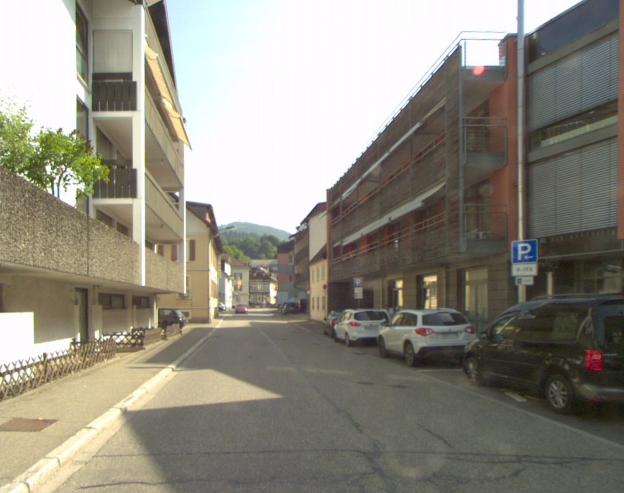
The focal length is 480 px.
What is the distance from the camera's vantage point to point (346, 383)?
403 inches

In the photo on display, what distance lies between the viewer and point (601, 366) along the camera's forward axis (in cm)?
710

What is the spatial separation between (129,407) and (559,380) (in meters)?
6.89

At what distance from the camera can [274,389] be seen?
9.21m

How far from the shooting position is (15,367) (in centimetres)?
770

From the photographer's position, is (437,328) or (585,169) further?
(585,169)

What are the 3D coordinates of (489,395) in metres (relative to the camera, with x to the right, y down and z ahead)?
(3.35, 2.90, 9.37)

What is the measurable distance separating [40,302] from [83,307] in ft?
12.2

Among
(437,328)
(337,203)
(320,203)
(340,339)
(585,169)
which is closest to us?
(437,328)

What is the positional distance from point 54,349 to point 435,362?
391 inches

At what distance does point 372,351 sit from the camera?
18.1m

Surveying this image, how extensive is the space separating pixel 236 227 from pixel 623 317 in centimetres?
3346

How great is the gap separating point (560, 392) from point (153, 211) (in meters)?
13.4

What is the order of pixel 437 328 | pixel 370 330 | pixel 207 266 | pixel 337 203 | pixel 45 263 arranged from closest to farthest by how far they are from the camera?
1. pixel 45 263
2. pixel 437 328
3. pixel 370 330
4. pixel 337 203
5. pixel 207 266

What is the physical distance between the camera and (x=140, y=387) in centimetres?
900

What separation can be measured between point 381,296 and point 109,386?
72.7 ft

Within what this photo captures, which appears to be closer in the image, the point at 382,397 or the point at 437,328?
the point at 382,397

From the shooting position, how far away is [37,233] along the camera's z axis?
7.42 metres

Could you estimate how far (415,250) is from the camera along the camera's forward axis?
25129 millimetres

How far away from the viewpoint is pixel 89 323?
45.9 feet

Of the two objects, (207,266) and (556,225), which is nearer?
(556,225)

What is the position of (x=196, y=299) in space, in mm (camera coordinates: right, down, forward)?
(-9870, 4443, 38781)

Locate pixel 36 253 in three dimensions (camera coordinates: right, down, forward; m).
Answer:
(-4.48, 0.09, 7.26)
